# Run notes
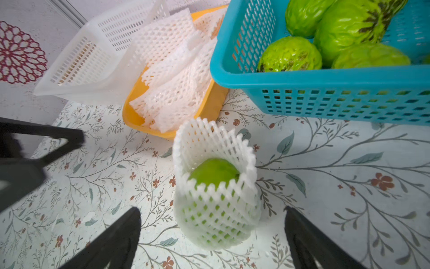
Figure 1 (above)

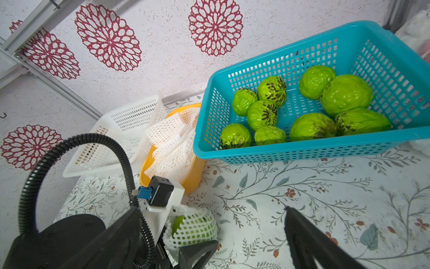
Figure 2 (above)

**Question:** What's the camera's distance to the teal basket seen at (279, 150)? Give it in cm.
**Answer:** 22.4cm.

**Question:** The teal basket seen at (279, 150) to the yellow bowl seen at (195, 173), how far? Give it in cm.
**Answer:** 19.1cm.

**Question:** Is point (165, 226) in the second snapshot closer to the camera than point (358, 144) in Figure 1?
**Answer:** Nope.

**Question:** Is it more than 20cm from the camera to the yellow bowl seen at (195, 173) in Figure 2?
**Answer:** Yep.

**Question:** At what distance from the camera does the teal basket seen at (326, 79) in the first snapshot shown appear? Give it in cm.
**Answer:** 10.1cm.

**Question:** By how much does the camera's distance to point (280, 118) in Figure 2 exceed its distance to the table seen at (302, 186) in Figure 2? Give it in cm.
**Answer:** 9.5cm.

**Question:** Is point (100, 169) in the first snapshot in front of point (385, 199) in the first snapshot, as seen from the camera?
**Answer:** Nope.

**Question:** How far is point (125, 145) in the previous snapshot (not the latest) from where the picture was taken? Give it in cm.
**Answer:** 32.2cm.

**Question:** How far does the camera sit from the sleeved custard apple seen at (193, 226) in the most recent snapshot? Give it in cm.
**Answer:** 22.6cm.

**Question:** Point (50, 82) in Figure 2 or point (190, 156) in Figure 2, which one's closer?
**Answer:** Point (190, 156) in Figure 2.

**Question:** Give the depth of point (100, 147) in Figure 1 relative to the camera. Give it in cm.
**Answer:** 35.3cm.

